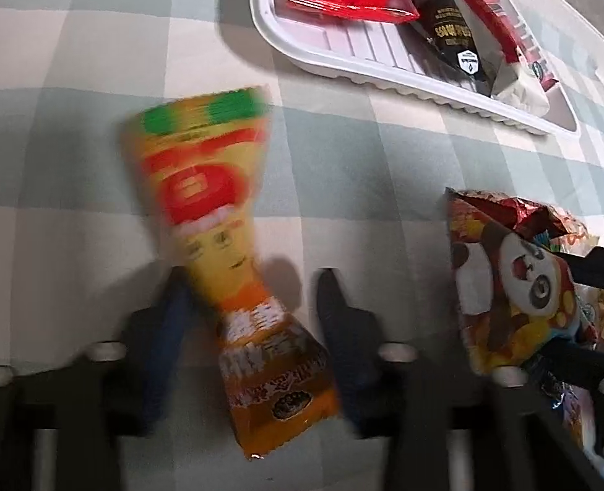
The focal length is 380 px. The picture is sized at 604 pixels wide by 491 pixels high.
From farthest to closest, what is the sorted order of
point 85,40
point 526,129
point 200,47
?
point 526,129 > point 200,47 > point 85,40

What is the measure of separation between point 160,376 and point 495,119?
293 mm

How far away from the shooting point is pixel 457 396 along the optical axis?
75 mm

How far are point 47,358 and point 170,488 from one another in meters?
0.067

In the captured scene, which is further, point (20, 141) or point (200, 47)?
point (200, 47)

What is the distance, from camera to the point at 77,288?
0.408 ft

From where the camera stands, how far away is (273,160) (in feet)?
0.576

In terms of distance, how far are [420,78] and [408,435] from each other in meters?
0.185

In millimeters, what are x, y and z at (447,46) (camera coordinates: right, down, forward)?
(111, -138, 236)

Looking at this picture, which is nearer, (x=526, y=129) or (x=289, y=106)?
(x=289, y=106)

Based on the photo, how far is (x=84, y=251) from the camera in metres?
0.129

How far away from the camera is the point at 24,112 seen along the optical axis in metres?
0.129

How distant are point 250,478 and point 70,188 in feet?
0.451

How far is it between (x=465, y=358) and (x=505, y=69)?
0.711ft

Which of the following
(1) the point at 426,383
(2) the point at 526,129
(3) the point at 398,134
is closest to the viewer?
(1) the point at 426,383

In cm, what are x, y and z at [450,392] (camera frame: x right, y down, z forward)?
(3.3, 3.3, 7.5)

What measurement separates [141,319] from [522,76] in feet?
0.988

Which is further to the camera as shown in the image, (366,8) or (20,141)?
(366,8)

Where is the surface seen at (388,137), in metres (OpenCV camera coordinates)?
(0.051, -0.061, 0.212)

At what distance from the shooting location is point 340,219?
18.1 centimetres

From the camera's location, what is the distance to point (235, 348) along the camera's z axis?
0.122 m

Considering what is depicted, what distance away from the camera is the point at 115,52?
15.6 cm

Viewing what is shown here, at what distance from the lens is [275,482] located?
0.134 meters
